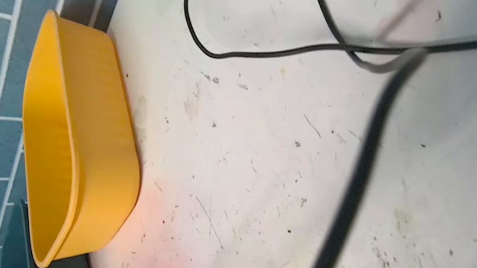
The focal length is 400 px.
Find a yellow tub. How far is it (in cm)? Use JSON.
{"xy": [83, 166], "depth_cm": 34.5}
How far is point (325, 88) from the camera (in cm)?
22.5
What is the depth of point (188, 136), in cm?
33.4
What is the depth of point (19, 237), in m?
0.549
